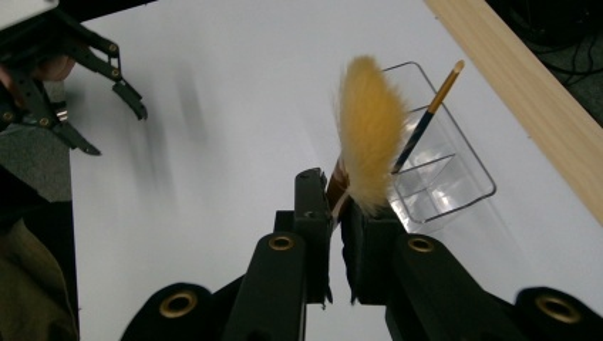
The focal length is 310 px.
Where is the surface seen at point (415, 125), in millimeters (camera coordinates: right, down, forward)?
(98, -38, 263)

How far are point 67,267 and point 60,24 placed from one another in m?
0.303

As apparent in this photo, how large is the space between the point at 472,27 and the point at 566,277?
13.40 inches

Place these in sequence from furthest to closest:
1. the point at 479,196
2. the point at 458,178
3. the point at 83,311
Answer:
the point at 83,311, the point at 458,178, the point at 479,196

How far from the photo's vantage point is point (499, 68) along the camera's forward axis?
1.333ft

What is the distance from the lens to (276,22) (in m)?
0.436

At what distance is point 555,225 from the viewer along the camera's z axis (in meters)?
0.301

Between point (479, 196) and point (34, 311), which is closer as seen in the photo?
point (479, 196)

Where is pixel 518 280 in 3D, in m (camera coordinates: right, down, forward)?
(0.200, 0.101, 0.282)

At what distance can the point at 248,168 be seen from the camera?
1.141 feet

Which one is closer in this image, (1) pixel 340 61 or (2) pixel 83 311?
(2) pixel 83 311

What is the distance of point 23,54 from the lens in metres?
0.248

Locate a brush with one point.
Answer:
(369, 152)

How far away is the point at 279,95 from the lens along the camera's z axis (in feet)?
1.262

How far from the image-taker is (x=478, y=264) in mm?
290

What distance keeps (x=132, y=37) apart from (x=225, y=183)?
0.277 metres

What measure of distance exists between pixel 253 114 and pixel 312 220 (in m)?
0.315

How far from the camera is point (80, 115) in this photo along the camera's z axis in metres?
0.395
